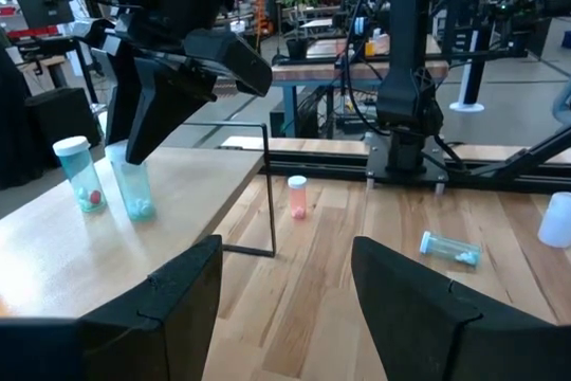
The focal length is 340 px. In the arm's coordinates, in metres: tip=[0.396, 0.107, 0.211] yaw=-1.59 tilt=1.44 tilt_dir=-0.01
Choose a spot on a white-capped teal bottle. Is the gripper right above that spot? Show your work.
White-capped teal bottle: pixel (78, 174)
Where the gripper would land: below the picture
Gap right in the picture ≈ -0.168 m
Gap up in the picture ≈ 0.173 m
Picture right, in the arm's axes = (cos(yaw), sin(yaw)) = (cos(-1.59), sin(-1.59)) = (-0.019, -1.000)
Picture up, in the arm's axes = (-sin(yaw), cos(yaw)) = (1.000, -0.019)
Move = gap right × picture right + gap up × picture up = -0.168 × (-0.019, -1.000) + 0.173 × (1.000, -0.019) = (0.176, 0.165) m
Target = tip + move = (0.396, 0.107) + (0.176, 0.165) = (0.572, 0.272) m
Length of the move = √(0.176² + 0.165²) = 0.241 m
Lined up (within 0.02 m)? 0.241 ≥ 0.02, so no
